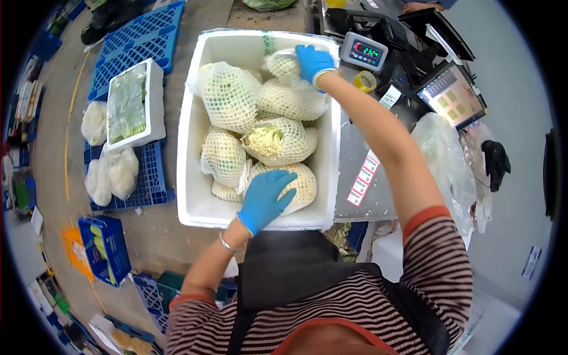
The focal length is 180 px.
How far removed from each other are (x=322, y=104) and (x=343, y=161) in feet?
0.87

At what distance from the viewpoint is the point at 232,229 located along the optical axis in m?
0.35

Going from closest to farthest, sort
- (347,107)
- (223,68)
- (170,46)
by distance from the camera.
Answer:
(347,107), (223,68), (170,46)

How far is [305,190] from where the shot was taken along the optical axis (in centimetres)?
53.3

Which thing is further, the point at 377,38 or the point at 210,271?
the point at 377,38

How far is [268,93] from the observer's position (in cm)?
48.3

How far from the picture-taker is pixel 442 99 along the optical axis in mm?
541

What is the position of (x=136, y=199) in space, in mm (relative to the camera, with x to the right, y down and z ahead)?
(-1196, 195, 1158)

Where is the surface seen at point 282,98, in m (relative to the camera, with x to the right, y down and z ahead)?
(0.006, -0.215, 0.477)

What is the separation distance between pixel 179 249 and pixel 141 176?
28.76 inches

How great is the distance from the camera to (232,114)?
436 millimetres

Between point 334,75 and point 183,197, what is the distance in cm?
47.9

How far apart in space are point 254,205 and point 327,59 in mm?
369

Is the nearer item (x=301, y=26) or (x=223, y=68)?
(x=223, y=68)

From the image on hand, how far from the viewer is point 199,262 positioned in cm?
33.5

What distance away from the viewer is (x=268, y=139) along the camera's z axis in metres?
0.48

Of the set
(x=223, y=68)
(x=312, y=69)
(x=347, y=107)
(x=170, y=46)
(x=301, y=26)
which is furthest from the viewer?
(x=170, y=46)

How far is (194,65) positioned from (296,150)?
39.6cm

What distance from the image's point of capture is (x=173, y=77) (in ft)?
4.27

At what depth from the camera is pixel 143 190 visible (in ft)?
3.75

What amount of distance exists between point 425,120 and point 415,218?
2.348ft

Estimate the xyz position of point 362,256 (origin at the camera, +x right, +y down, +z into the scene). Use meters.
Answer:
(0.606, 0.595, 1.147)

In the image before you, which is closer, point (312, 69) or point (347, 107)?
point (347, 107)
